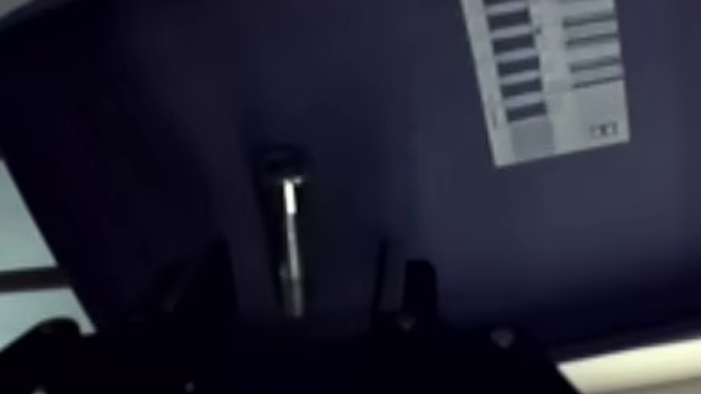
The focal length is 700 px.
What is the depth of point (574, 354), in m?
0.195
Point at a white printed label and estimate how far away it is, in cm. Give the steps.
Pixel: (535, 11)
Endpoints: (477, 72), (619, 45)
Span in the image = sqrt((619 - 477)^2 + (72 - 45)^2) = 145 px
True span ≈ 3.5 cm
Distance from the camera = focal length * true span / span in the image = 700 * 3.5 / 145 = 16.9 cm
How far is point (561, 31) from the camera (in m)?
0.161
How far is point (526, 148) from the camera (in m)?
0.177
